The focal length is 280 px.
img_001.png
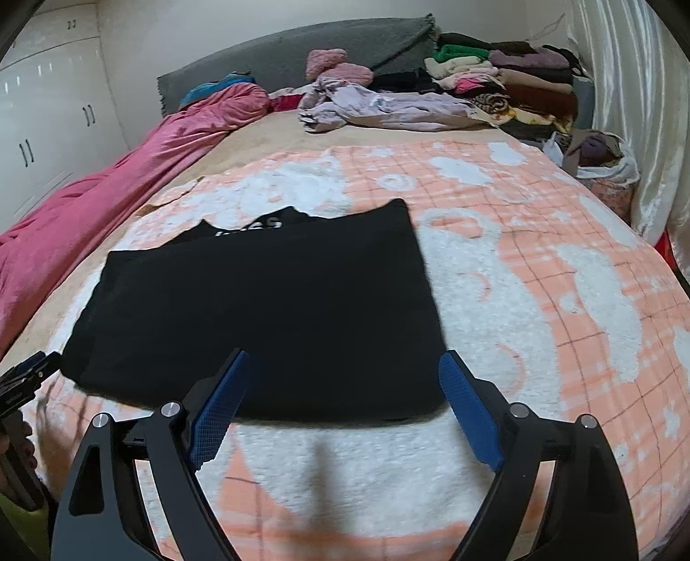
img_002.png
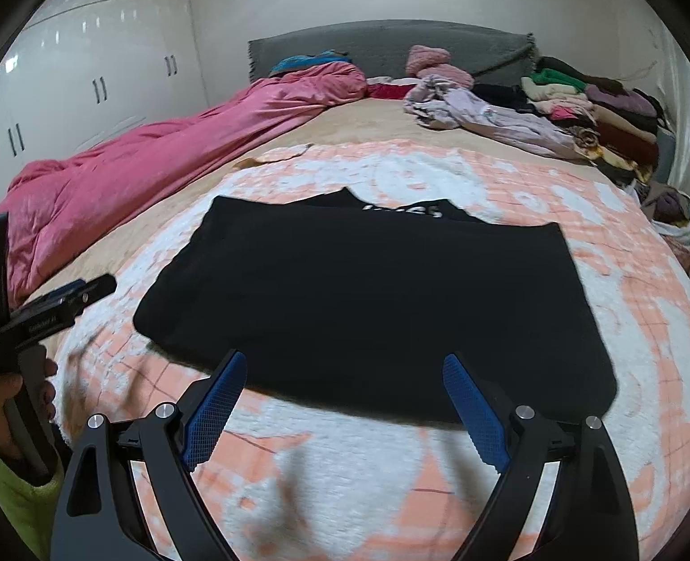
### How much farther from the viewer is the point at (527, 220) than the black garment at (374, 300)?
9.9 cm

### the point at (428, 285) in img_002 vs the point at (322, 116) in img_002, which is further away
The point at (322, 116) in img_002

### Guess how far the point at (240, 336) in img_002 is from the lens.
20.2 cm

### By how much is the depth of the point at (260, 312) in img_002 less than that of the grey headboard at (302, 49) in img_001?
114.7 cm

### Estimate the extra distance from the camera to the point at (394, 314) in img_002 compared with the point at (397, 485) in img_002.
7.3 cm

